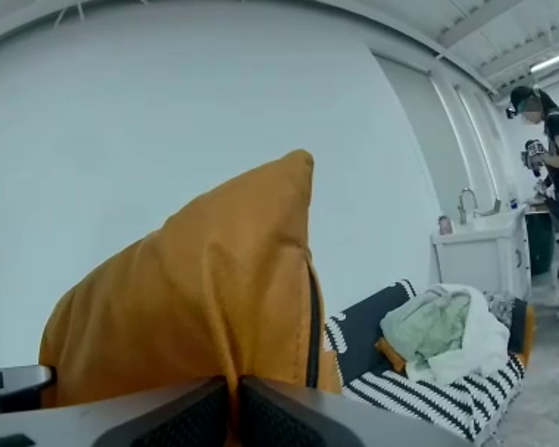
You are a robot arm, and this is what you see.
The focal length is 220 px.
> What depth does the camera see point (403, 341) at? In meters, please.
0.83 meters
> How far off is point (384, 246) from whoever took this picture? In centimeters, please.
122 centimeters
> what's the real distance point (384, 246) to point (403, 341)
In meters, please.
0.53 meters
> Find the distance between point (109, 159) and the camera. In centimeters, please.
73 centimeters
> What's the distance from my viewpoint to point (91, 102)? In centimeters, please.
74 centimeters
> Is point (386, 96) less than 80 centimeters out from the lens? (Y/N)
N
